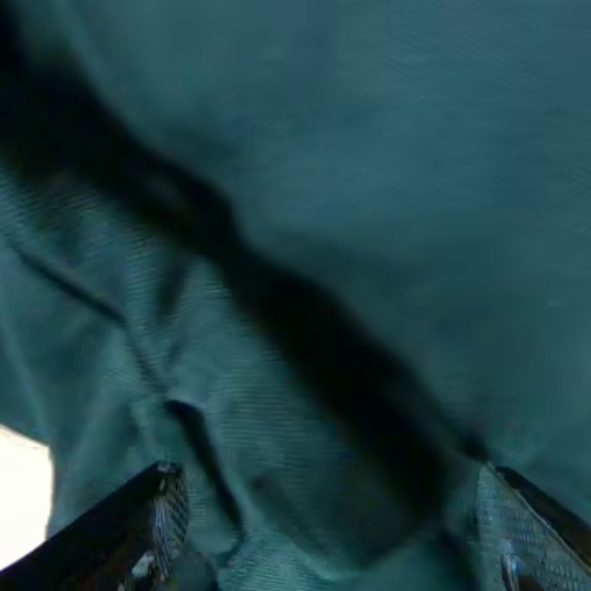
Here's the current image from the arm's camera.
Break down the path from the hand to the garment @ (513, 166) into its three gripper-frame parts. -> 1.2 inches to the right, 2.1 inches up and 0.6 inches forward
